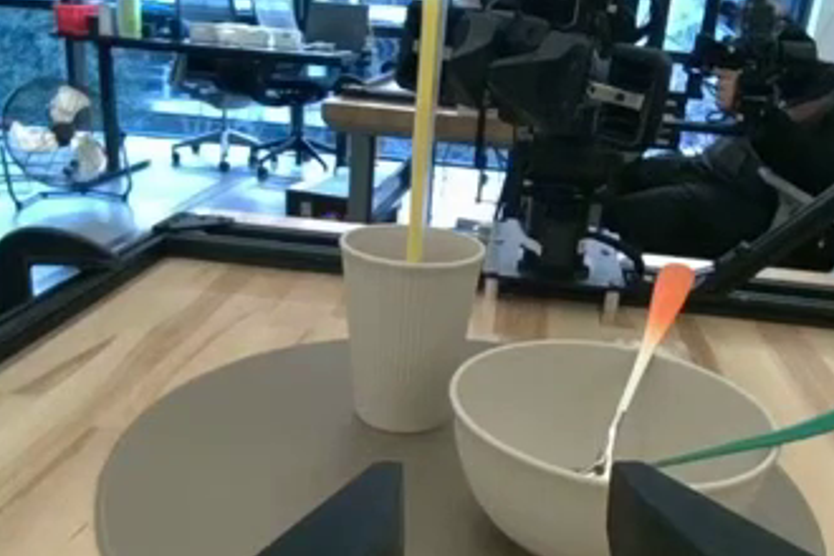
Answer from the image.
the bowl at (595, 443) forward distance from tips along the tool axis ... 308 mm.
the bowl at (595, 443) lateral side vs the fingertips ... Right.
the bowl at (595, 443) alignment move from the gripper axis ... Right 74 mm / down 139 mm.
